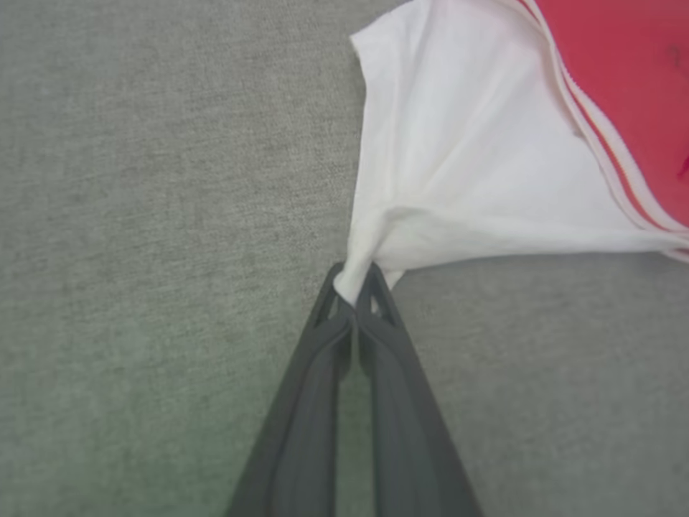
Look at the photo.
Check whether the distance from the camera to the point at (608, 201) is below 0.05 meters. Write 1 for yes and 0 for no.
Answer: 0
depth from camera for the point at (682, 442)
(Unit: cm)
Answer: 10.2 centimeters
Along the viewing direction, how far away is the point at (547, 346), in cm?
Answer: 10.9 centimeters
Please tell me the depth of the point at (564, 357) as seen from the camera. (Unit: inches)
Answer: 4.2 inches
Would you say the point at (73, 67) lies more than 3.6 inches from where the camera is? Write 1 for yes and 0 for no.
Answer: 1
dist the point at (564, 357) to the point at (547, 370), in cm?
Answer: 0.8 centimeters
